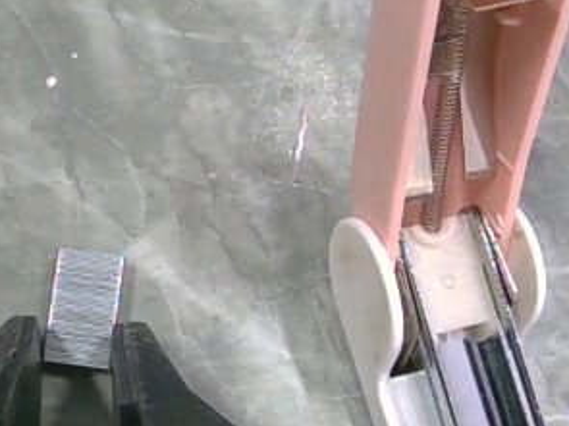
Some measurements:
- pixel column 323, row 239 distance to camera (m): 0.166
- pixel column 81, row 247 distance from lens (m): 0.155
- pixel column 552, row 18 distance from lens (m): 0.123
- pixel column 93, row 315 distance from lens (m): 0.149
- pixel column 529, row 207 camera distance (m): 0.178
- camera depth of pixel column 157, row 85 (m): 0.170
